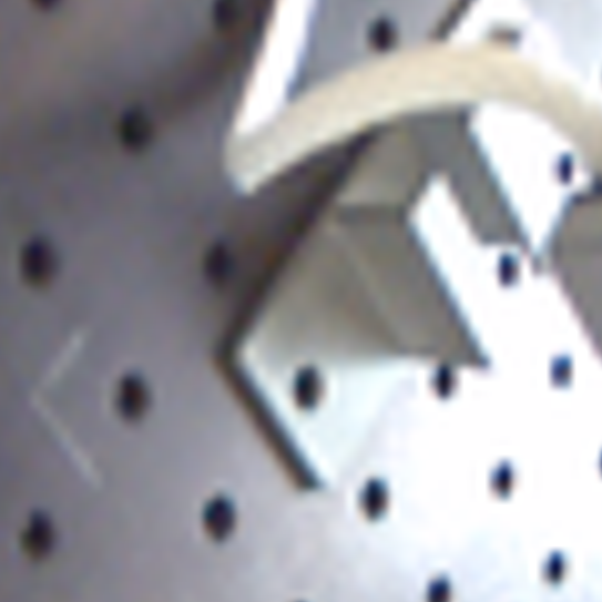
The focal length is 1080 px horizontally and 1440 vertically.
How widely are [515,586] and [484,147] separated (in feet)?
0.273

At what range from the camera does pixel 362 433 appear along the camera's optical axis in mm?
203

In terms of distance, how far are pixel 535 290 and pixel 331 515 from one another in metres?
0.062

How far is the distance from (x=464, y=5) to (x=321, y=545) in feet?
0.286

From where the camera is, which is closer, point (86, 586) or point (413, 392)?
point (86, 586)

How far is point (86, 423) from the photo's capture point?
7.01 inches

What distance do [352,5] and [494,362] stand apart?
58 millimetres

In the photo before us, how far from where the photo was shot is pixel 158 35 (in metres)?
0.182

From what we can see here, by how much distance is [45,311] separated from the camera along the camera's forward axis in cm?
17.3

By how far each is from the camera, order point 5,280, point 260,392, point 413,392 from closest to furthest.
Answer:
point 5,280 < point 260,392 < point 413,392

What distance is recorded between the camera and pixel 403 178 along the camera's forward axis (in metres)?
0.205

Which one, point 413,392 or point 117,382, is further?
point 413,392

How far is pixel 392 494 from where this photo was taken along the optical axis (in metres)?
0.212

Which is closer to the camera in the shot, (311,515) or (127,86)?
(127,86)

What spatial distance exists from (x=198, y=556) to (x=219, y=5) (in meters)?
0.076

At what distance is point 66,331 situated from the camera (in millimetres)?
175

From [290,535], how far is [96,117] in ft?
0.225

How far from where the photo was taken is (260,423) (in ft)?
0.642

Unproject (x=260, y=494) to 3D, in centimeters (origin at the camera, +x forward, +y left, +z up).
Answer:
(19.6, 0.8, -2.7)

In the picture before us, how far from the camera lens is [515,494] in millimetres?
230

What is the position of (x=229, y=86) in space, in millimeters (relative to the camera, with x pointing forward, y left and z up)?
(190, 13, 29)

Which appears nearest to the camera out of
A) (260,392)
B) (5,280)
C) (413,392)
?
(5,280)

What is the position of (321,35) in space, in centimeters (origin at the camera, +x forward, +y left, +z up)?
(19.9, -0.4, 3.7)
